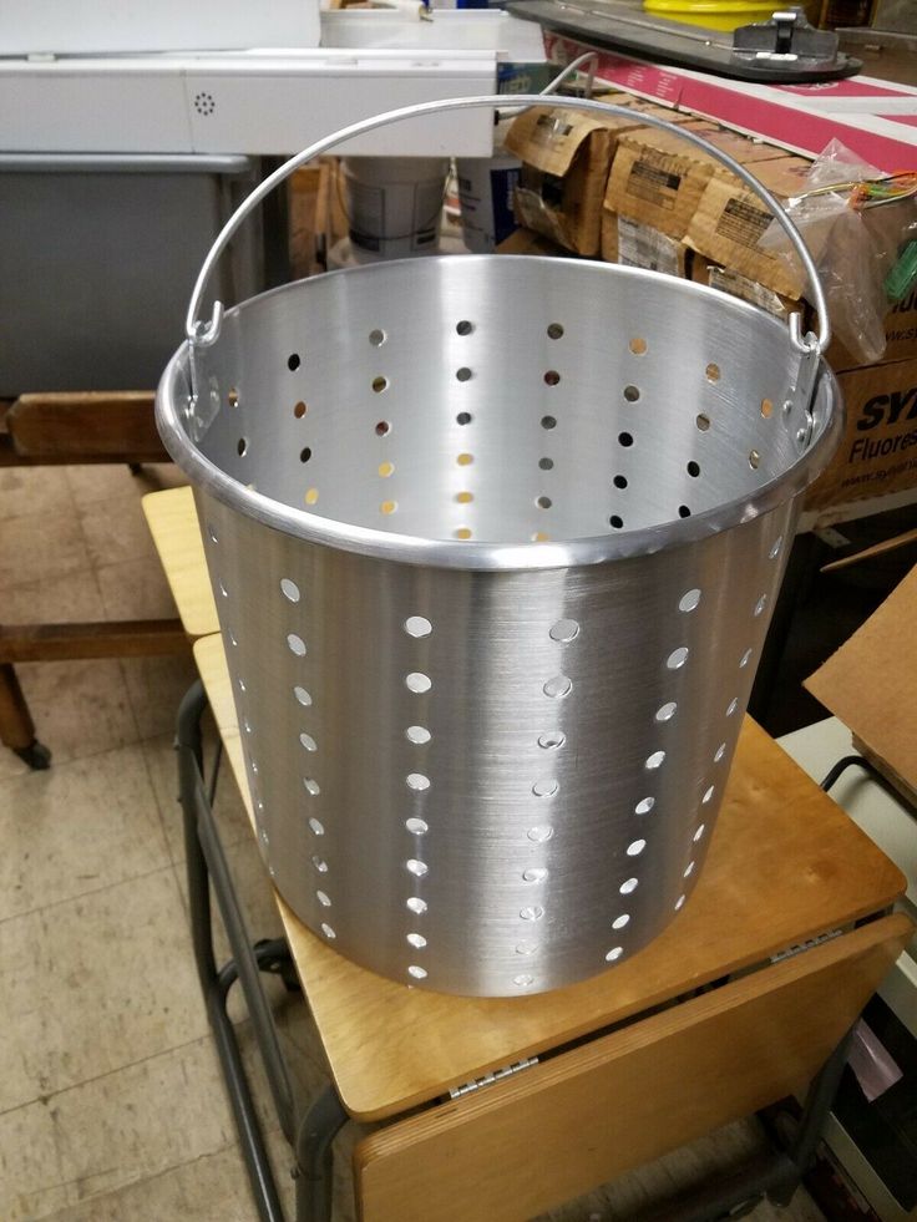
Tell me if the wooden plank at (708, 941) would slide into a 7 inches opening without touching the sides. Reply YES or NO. NO
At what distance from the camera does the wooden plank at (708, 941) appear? ~33.9 inches
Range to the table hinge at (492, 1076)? ~32.7 inches
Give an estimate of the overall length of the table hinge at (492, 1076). ~2.3 inches
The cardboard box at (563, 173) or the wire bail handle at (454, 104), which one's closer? the wire bail handle
